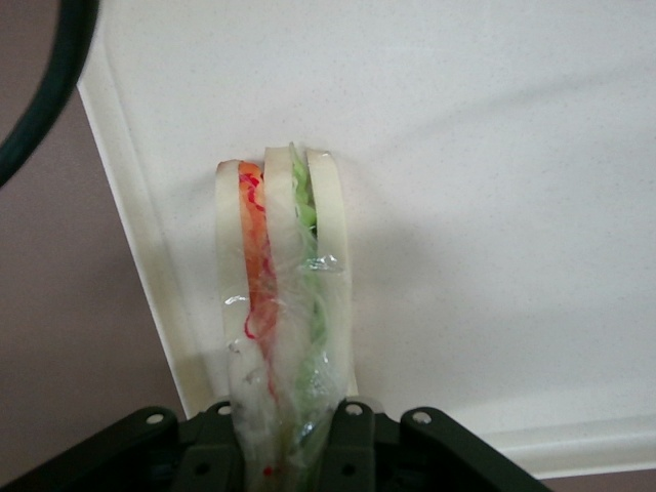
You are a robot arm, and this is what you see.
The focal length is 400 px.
Of the spot at x=295, y=411 and the spot at x=537, y=60, nearest the camera position is the spot at x=295, y=411.
Looking through the camera, the sandwich at x=282, y=308 is about 0.13 meters away.
As for the spot at x=622, y=453 and the spot at x=280, y=242, the farther away is the spot at x=622, y=453.
Taking depth into account, the sandwich at x=282, y=308 and the spot at x=304, y=163 are 0.07 meters apart.
The estimated depth of the spot at x=304, y=163 from the camera is 0.17 meters.
The range from the camera to the spot at x=621, y=115 is 0.16 meters.
